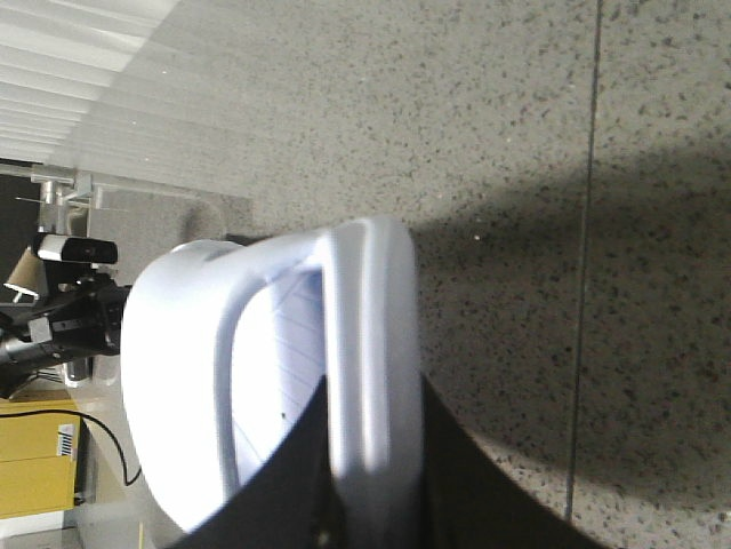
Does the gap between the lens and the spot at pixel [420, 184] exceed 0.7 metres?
No

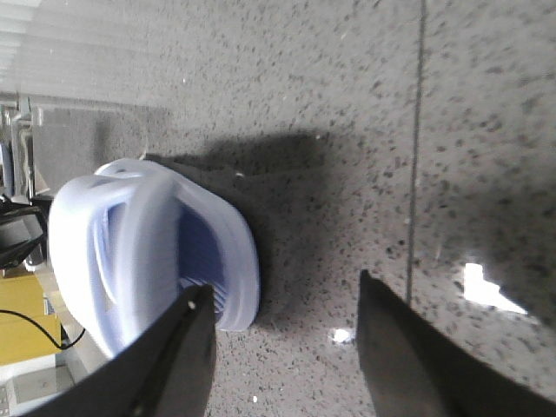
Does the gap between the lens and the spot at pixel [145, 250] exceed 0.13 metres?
Yes

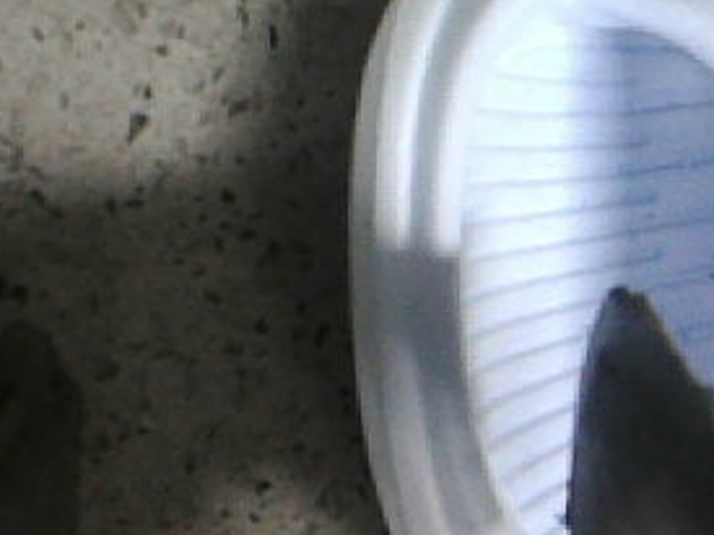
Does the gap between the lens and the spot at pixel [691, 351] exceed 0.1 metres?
Yes

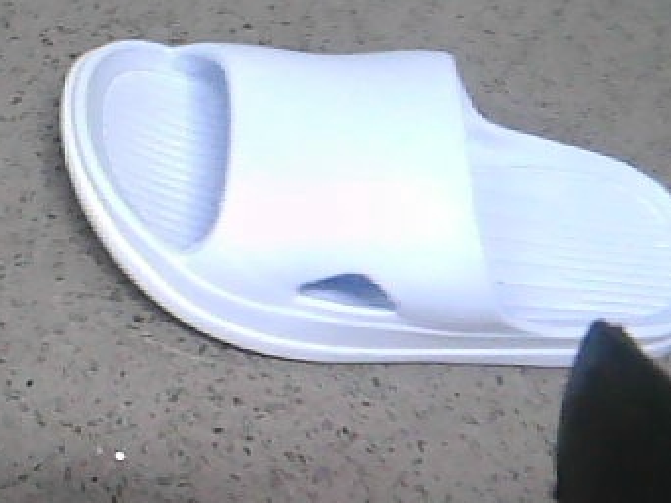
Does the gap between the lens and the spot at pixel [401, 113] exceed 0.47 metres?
No

